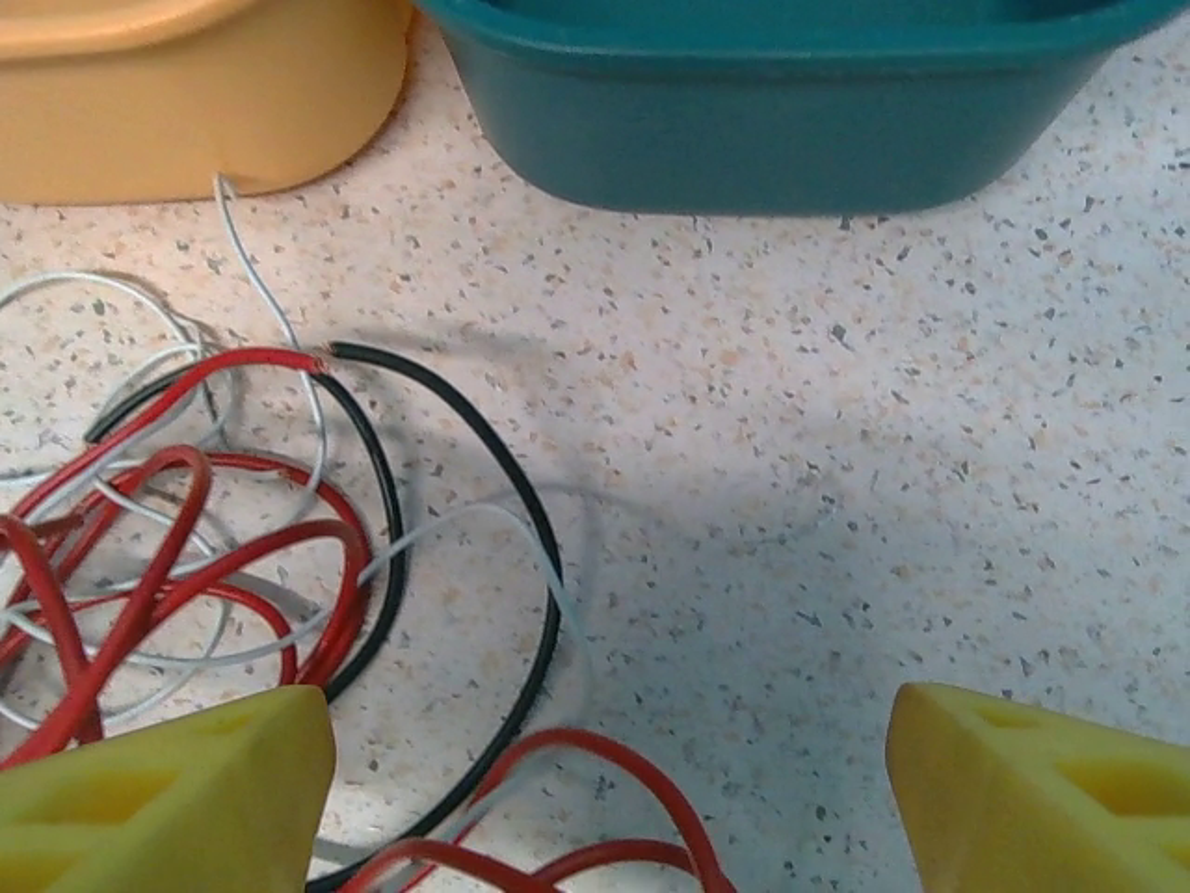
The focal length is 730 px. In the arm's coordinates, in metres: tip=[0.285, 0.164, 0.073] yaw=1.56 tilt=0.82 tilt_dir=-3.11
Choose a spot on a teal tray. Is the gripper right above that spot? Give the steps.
Teal tray: pixel (679, 106)
Going straight down, the gripper lands at: (622, 726)
Offset right in the picture ≈ 0.015 m
Offset up in the picture ≈ 0.108 m
Picture right, in the arm's axes = (cos(yaw), sin(yaw)) = (cos(1.56), sin(1.56)) = (0.011, 1.000)
Picture up, in the arm's axes = (-sin(yaw), cos(yaw)) = (-1.000, 0.011)
Move = offset right · picture right + offset up · picture up = 0.015 · (0.011, 1.000) + 0.108 · (-1.000, 0.011) = (-0.108, 0.016) m
Target = tip + move = (0.285, 0.164) + (-0.108, 0.016) = (0.177, 0.180) m
Length of the move = √((-0.108)² + 0.016²) = 0.109 m
Lined up (within 0.02 m)? 0.109 ≥ 0.02, so no
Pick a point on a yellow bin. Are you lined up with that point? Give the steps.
Yellow bin: pixel (131, 97)
Going straight down, the gripper lands at: (622, 726)
Offset right in the picture ≈ -0.097 m
Offset up in the picture ≈ 0.122 m
Picture right, in the arm's axes = (cos(yaw), sin(yaw)) = (cos(1.56), sin(1.56)) = (0.011, 1.000)
Picture up, in the arm's axes = (-sin(yaw), cos(yaw)) = (-1.000, 0.011)
Move = offset right · picture right + offset up · picture up = -0.097 · (0.011, 1.000) + 0.122 · (-1.000, 0.011) = (-0.123, -0.096) m
Target = tip + move = (0.285, 0.164) + (-0.123, -0.096) = (0.162, 0.068) m
Length of the move = √((-0.123)² + (-0.096)²) = 0.156 m
Lined up (within 0.02 m)? 0.156 ≥ 0.02, so no
